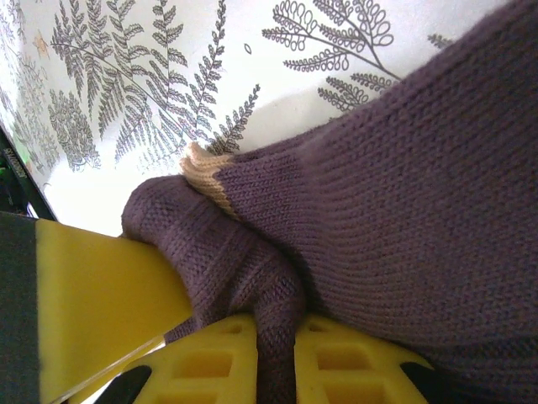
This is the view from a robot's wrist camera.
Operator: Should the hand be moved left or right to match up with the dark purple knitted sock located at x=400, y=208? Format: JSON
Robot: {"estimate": "right"}
